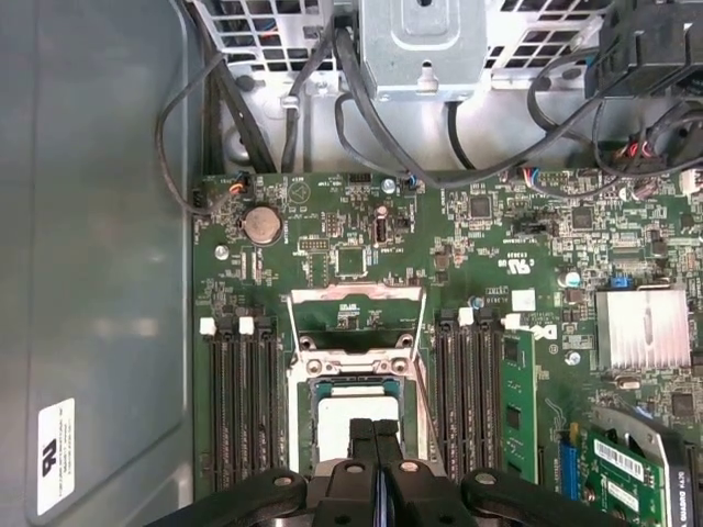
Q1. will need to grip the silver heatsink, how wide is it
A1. 4.8 centimeters

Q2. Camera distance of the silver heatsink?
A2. 23.3 centimeters

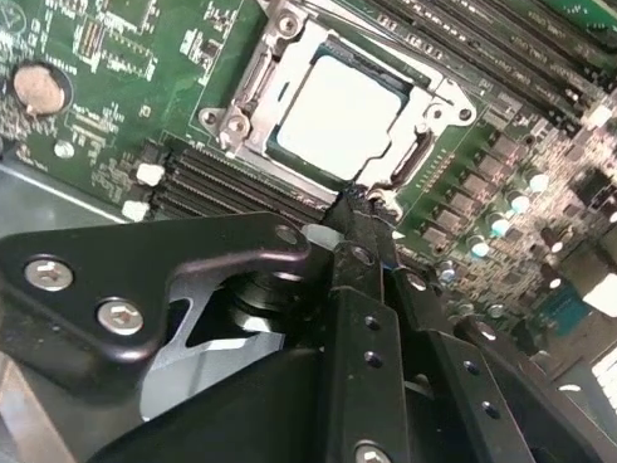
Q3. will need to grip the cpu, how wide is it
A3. 4.2 centimeters

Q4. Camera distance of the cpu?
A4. 20.4 centimeters

